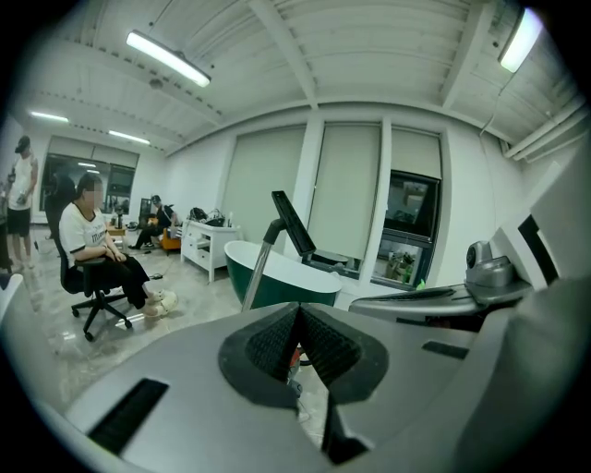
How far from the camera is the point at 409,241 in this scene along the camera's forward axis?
144.6 cm

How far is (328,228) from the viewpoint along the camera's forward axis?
1.751m

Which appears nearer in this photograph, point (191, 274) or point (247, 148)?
point (191, 274)

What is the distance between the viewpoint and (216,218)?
6.106ft

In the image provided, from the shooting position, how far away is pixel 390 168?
129.0cm

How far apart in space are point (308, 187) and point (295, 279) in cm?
112.7

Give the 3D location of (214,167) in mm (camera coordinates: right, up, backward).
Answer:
(-1637, 1322, -2354)

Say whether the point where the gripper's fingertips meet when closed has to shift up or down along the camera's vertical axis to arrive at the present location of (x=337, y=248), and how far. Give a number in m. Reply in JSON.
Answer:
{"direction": "down", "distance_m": 0.128}

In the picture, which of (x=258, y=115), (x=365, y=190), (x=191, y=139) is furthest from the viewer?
(x=191, y=139)

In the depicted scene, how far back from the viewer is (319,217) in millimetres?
1794

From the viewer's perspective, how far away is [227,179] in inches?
94.66

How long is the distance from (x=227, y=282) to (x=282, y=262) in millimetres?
909

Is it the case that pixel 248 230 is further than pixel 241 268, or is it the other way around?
pixel 248 230

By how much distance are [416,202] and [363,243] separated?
877 mm

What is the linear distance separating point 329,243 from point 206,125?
3.594 meters

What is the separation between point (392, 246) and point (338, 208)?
2.822ft

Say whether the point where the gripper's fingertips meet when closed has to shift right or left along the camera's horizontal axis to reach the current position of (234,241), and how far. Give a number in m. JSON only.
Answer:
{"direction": "left", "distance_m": 0.750}

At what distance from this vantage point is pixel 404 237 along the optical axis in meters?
1.471

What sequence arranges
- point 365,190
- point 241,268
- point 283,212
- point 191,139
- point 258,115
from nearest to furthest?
1. point 283,212
2. point 241,268
3. point 365,190
4. point 258,115
5. point 191,139

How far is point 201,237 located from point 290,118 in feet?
7.264

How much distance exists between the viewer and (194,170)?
2638 mm

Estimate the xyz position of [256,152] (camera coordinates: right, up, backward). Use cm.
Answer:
(-72.4, 142.7, -217.2)

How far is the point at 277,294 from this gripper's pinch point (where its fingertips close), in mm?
1121

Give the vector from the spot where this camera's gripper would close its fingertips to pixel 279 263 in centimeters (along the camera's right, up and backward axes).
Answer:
(-23.0, -29.8, -153.5)

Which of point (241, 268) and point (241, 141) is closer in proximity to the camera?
point (241, 268)

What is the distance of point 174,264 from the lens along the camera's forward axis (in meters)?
1.852

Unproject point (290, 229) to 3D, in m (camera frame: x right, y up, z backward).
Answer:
(-0.021, 0.014, -0.387)
